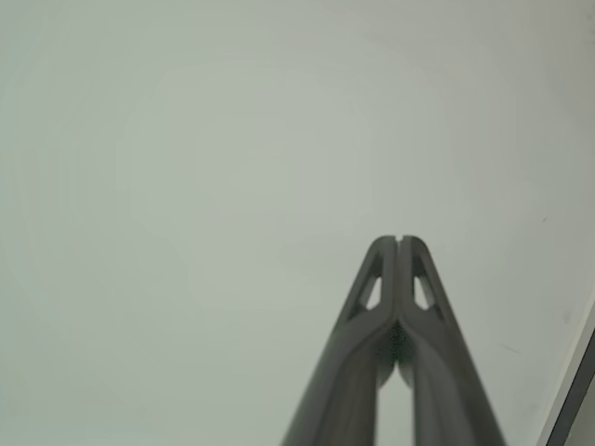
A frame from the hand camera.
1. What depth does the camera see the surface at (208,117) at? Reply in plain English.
Approximately 65.9cm.
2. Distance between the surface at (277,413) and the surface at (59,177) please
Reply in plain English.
Just about 58.3cm.
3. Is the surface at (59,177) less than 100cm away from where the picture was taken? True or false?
true
